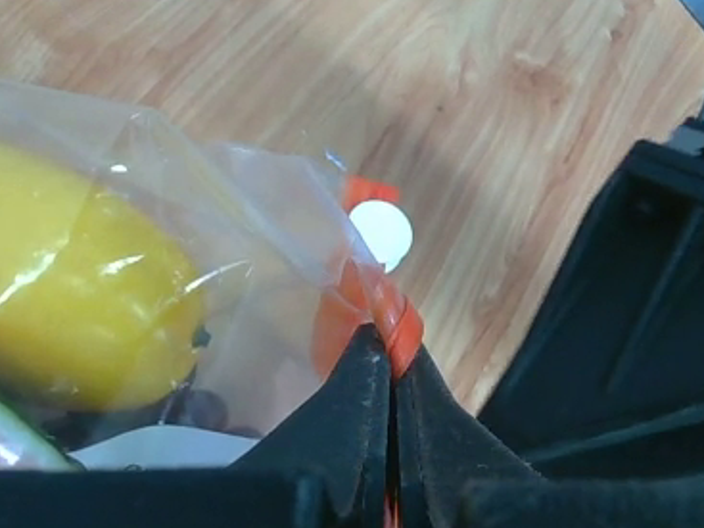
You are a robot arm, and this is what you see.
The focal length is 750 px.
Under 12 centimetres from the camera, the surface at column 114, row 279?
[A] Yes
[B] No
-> [B]
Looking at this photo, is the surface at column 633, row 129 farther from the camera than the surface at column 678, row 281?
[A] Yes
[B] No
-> [A]
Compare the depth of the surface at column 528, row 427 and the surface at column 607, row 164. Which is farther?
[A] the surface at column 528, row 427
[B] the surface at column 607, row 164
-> [B]
